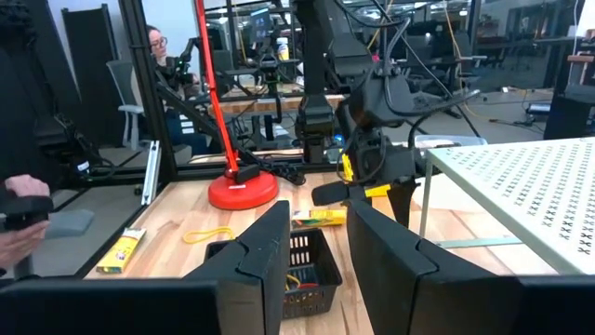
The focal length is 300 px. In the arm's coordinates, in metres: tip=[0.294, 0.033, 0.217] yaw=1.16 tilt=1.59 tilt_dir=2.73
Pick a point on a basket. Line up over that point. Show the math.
Basket: pixel (312, 265)
Where the gripper would land: below the image
Offset right in the image ≈ -0.013 m
Offset up in the image ≈ 0.257 m
Image right, in the arm's axes = (cos(yaw), sin(yaw)) = (cos(1.16), sin(1.16)) = (0.399, 0.917)
Image up, in the arm's axes = (-sin(yaw), cos(yaw)) = (-0.917, 0.399)
Move = offset right × image right + offset up × image up = -0.013 × (0.399, 0.917) + 0.257 × (-0.917, 0.399) = (-0.241, 0.091) m
New position = tip + move = (0.294, 0.033) + (-0.241, 0.091) = (0.053, 0.124) m
Distance to move = √((-0.241)² + 0.091²) = 0.258 m
Lined up already (within 0.02 m)? 0.258 ≥ 0.02, so no
